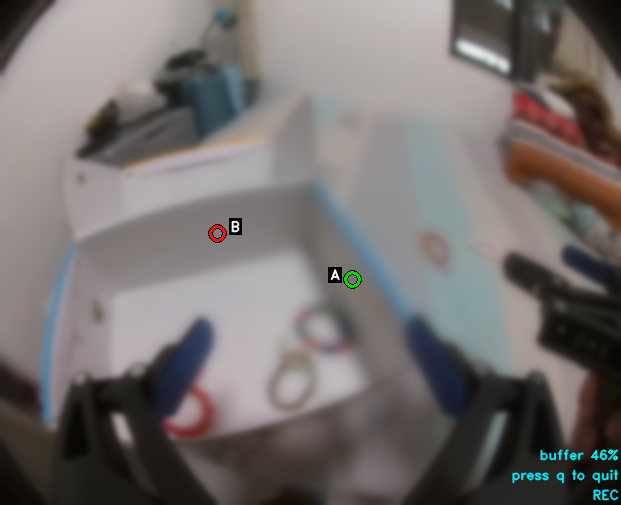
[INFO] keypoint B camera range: 289 mm
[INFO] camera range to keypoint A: 240 mm
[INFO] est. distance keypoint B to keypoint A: 175 mm
